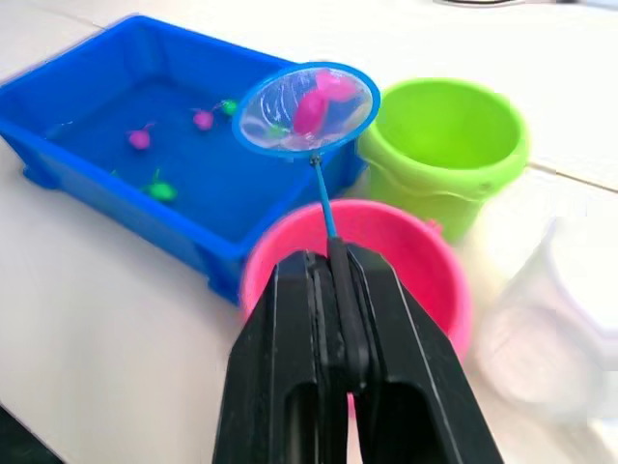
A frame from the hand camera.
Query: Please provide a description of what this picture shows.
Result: A black gripper holds a small blue-rimmed net containing pink objects above a pink container, beside a blue tray holding small pink and green objects, a green bucket and a blurry whitish container.
Query: In terms of distance from the camera, by what margin does the surface at (x=149, y=71) exceed the netted pink fish at pixel (x=316, y=102)?
Result: 238 millimetres
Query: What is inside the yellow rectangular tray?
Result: The rectangular tray is blue, not yellow, and it holds small pink and green objects.
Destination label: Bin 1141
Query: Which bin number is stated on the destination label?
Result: Bin 1141
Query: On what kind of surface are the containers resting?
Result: A white, flat surface
